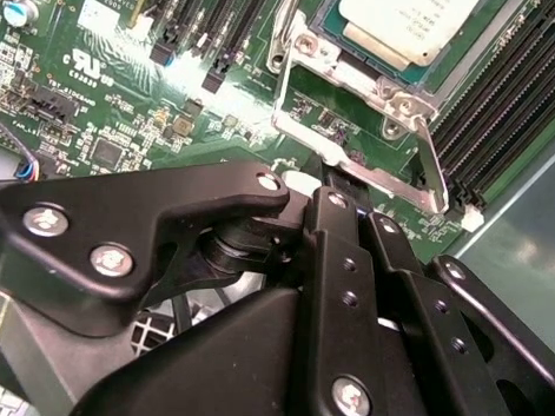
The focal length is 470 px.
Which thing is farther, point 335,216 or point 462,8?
point 462,8

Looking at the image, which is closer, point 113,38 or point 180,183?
point 180,183

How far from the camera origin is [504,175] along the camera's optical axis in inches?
7.97

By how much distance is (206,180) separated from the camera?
0.105m

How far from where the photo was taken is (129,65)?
0.184m

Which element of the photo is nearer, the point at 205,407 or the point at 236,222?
the point at 205,407

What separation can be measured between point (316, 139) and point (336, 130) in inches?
1.46

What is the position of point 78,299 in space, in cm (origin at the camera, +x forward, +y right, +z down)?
(6.8, -2.8, 1.3)

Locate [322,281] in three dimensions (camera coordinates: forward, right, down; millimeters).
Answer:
(87, 8, 13)

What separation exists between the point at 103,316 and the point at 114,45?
141 mm

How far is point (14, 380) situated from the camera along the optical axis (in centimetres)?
7.9

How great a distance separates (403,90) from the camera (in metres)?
0.182

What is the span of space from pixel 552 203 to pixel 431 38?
8.4cm

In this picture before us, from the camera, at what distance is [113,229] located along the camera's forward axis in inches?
3.08

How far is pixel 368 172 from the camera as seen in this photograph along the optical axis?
6.28 inches

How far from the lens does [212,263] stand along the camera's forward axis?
0.372ft

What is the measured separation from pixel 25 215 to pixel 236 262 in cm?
5.2
